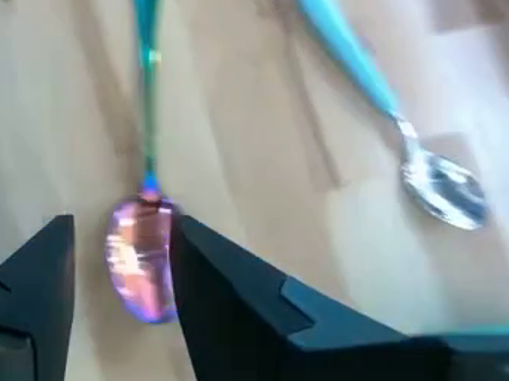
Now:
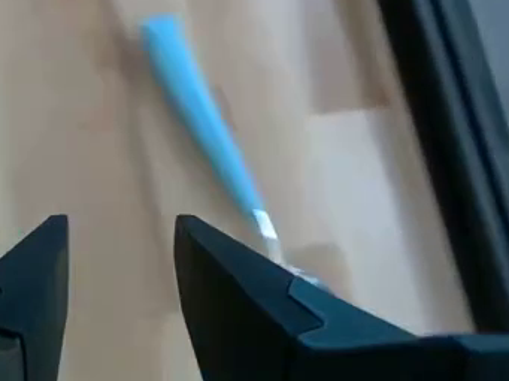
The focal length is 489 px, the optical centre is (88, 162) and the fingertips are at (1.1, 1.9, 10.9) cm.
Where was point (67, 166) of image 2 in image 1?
[244, 92]
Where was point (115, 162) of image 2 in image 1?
[279, 86]
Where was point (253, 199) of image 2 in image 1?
[390, 103]
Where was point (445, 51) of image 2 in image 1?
out of view
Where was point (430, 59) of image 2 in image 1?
out of view
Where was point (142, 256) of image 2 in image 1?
[305, 152]
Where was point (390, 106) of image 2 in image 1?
[503, 21]
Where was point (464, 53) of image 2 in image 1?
out of view
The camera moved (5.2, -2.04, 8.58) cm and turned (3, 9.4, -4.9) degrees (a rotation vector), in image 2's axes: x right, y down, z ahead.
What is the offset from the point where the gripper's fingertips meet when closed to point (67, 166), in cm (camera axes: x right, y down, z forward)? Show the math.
Same point in image 1: (244, 92)
Lens distortion: small
Corrected for the turn = (244, 92) rotated by (-3, -9.4, 4.9) degrees = (163, 130)
Disparity in x = 163 − 67 = 96 px
Pixels from centre = 163 − 88 = 75 px
Depth = (focal length × move right − pixels from centre × move ahead) ÷ disparity = (489 × 5.2 − 75 × 8.58) ÷ 96 = (2542.8 − 643.5) ÷ 96 = 1899.3 ÷ 96 = 19.8 cm
Right of the camera = (x − centre x) × depth ÷ focal length = (67 − 88) × 19.8 ÷ 489 = -0.9 cm
Down from the camera = (y − centre y) × depth ÷ focal length = (166 − 162) × 19.8 ÷ 489 = 0.2 cm
Offset = (right, down, depth) − fingertips = (-0.9, 0.2, 19.8) − (1.1, 1.9, 10.9) = (-2.0, -1.7, 8.9) cm
If I closed now, would that point be between the fingertips? no
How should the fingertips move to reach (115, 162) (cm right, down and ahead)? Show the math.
Same point in image 1: (279, 86)
Lens distortion: small
Corrected for the turn = (279, 86) rotated by (-3, -9.4, 4.9) degrees = (195, 127)
Disparity in x = 195 − 115 = 80 px
Pixels from centre = 195 − 88 = 107 px
Depth = (focal length × move right − pixels from centre × move ahead) ÷ disparity = (489 × 5.2 − 107 × 8.58) ÷ 80 = (2542.8 − 918.06) ÷ 80 = 1624.74 ÷ 80 = 20.3 cm
Right of the camera = (x − centre x) × depth ÷ focal length = (115 − 88) × 20.3 ÷ 489 = 1.1 cm
Down from the camera = (y − centre y) × depth ÷ focal length = (162 − 162) × 20.3 ÷ 489 = 0.0 cm
Offset = (right, down, depth) − fingertips = (1.1, 0.0, 20.3) − (1.1, 1.9, 10.9) = (0.0, -1.9, 9.4) cm
If I closed now, would that point be between the fingertips? no
